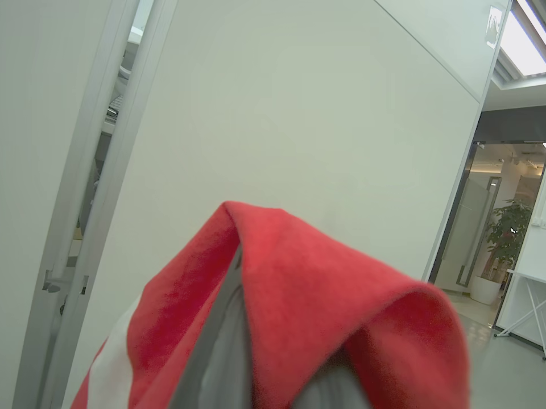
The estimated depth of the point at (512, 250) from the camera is 371 cm.
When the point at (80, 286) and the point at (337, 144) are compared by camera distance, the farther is the point at (337, 144).
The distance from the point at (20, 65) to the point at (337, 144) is 62 cm.
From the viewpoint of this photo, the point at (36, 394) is 46 cm away.
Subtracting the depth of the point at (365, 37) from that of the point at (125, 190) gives -19 cm.
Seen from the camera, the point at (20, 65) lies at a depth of 38 cm.
